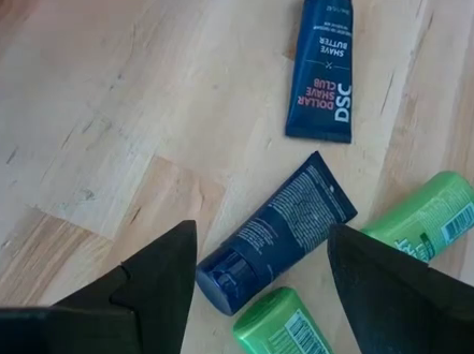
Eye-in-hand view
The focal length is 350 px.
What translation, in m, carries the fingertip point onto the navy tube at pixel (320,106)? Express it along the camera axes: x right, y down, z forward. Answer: (0.043, -0.061, 0.100)
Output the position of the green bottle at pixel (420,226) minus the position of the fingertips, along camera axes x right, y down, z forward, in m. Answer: (0.094, 0.009, 0.081)
